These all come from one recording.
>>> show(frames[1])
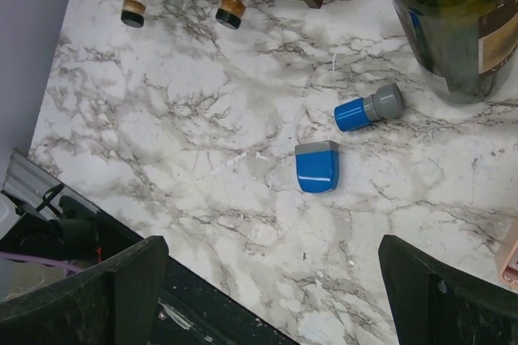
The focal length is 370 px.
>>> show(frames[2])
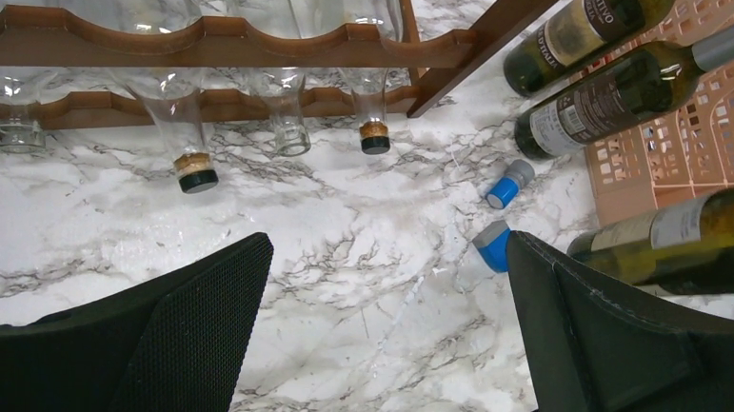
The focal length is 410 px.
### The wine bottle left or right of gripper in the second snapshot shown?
right

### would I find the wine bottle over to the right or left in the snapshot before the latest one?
right

